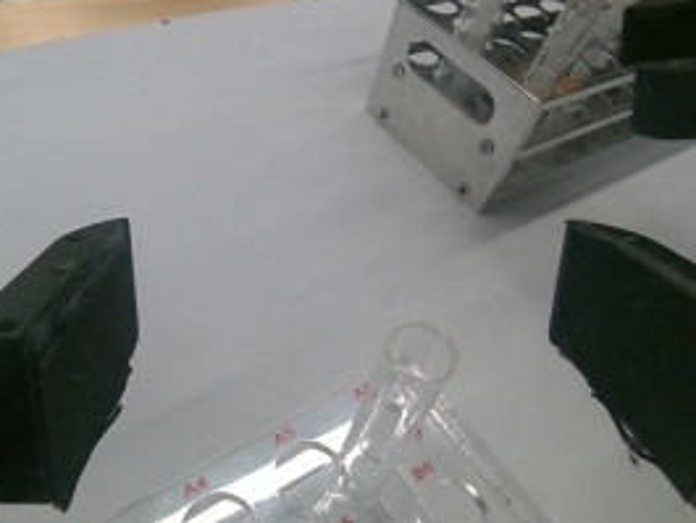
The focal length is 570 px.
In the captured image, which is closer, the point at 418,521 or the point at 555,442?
the point at 418,521

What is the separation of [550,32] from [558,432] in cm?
20.0

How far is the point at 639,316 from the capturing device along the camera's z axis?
8.4 centimetres

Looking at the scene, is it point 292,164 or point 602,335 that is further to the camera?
point 292,164

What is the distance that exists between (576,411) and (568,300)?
16.8 centimetres

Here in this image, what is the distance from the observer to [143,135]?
30.1cm

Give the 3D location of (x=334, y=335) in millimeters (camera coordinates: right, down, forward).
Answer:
(-6, 31, 246)

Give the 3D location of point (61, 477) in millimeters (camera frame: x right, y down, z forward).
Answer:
(-35, 26, 67)

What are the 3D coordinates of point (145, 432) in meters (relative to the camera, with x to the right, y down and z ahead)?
(-0.073, 0.062, 0.200)

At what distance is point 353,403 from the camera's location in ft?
0.488

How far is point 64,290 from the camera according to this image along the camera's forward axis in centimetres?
6.9

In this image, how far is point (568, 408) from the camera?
0.816 feet

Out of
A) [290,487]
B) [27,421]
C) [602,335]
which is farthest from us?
[290,487]

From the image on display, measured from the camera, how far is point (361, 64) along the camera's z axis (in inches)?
15.54

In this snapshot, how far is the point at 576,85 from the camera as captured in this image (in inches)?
11.09

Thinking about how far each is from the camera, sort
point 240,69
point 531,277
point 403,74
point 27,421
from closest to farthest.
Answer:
point 27,421 < point 531,277 < point 403,74 < point 240,69

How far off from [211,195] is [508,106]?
5.90 inches

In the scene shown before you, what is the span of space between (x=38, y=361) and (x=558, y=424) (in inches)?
8.79

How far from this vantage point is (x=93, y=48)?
1.125ft

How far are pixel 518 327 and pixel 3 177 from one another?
0.255 m

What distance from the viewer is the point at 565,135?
30.7 cm

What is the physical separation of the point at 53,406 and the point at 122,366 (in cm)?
2.2

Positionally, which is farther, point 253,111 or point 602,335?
point 253,111
